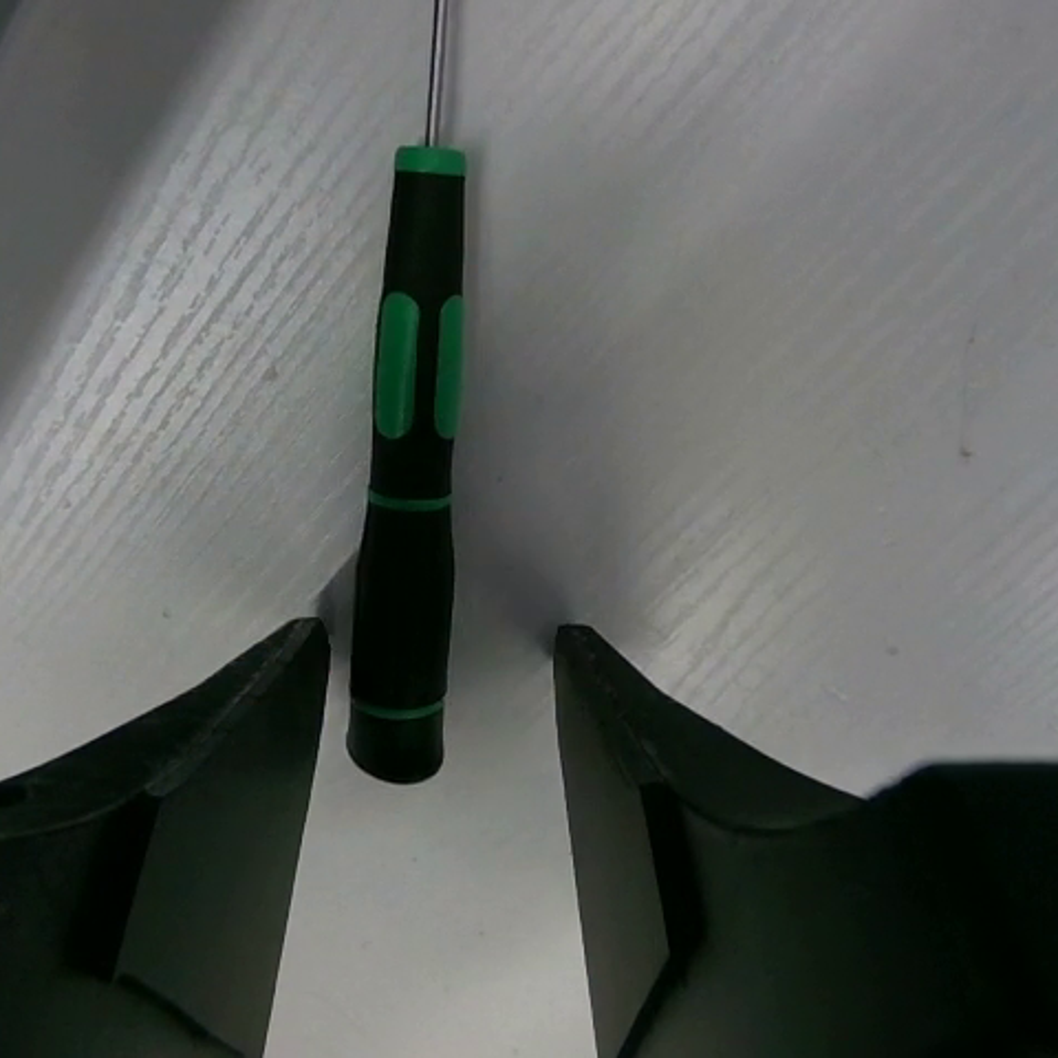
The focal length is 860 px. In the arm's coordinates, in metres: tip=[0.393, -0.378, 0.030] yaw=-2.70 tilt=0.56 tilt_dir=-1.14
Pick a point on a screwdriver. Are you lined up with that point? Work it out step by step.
Screwdriver: pixel (406, 541)
Where the gripper would land: (437, 641)
Offset right in the picture ~ -0.004 m
Offset up in the picture ~ 0.022 m
Picture right, in the arm's axes = (cos(yaw), sin(yaw)) = (cos(-2.70), sin(-2.70)) = (-0.904, -0.427)
Picture up, in the arm's axes = (-sin(yaw), cos(yaw)) = (0.427, -0.904)
Move = offset right * picture right + offset up * picture up = -0.004 * (-0.904, -0.427) + 0.022 * (0.427, -0.904) = (0.013, -0.018) m
New position = tip + move = (0.393, -0.378) + (0.013, -0.018) = (0.406, -0.396) m
Length of the move = sqrt(0.013**2 + (-0.018)**2) = 0.022 m
Lined up (within 0.02 m)? 0.022 >= 0.02, so no
